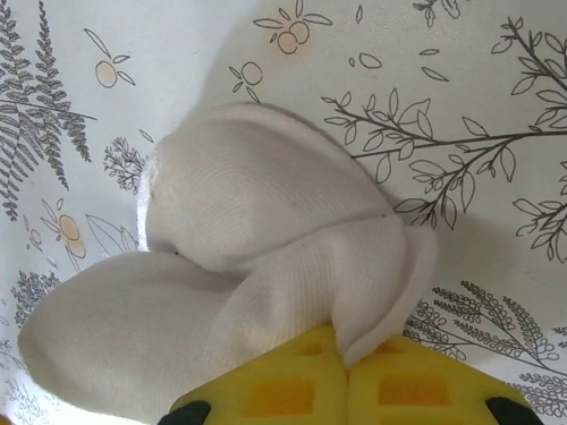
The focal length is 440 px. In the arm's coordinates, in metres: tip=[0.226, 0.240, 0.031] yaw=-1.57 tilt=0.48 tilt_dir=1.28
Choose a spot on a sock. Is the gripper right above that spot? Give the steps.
Sock: pixel (259, 238)
Spot straight below the gripper: (383, 297)
Gap right in the picture: about -0.022 m
Gap up in the picture: about 0.021 m
Picture right, in the arm's axes = (cos(yaw), sin(yaw)) = (cos(-1.57), sin(-1.57)) = (0.001, -1.000)
Picture up, in the arm's axes = (-sin(yaw), cos(yaw)) = (1.000, 0.001)
Move = gap right * picture right + gap up * picture up = -0.022 * (0.001, -1.000) + 0.021 * (1.000, 0.001) = (0.021, 0.022) m
Goal = tip + move = (0.226, 0.240) + (0.021, 0.022) = (0.247, 0.262) m
Distance to move = sqrt(0.021^2 + 0.022^2) = 0.030 m
Lined up (within 0.02 m)? 0.030 >= 0.02, so no
